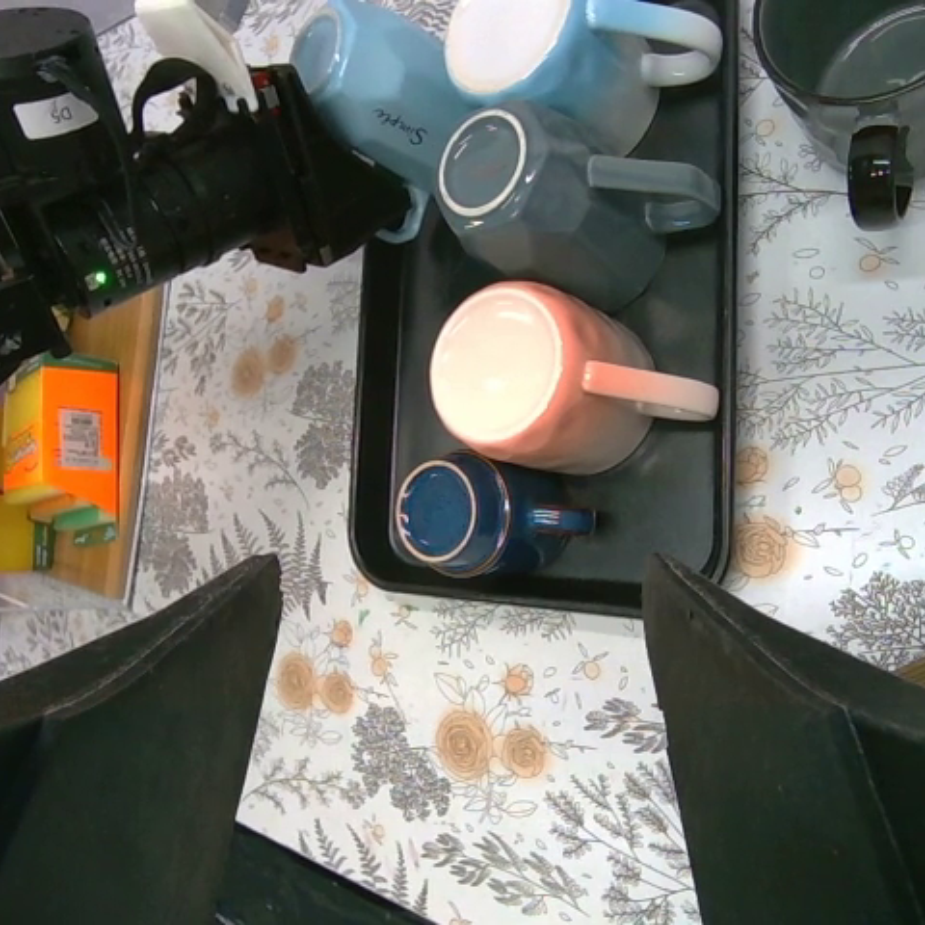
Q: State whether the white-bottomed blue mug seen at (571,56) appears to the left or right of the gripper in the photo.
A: right
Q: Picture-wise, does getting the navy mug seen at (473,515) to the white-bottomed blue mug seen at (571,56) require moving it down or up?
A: up
